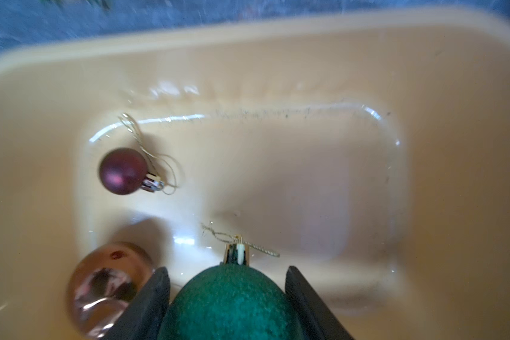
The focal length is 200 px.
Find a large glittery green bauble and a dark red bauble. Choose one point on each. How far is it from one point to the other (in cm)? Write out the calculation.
Large glittery green bauble: pixel (230, 312), depth ≈ 6.4 cm
Dark red bauble: pixel (124, 164), depth ≈ 11.7 cm
Offset across the image ≈ 7.6 cm
Depth offset = 11.7 - 6.4 = 5.3 cm
Total distance = sqrt(offset across the image^2 + depth offset^2) = sqrt(7.6^2 + 5.3^2) = 9.3 cm
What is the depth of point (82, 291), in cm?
10.9
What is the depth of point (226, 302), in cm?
6.6
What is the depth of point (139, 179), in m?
0.122
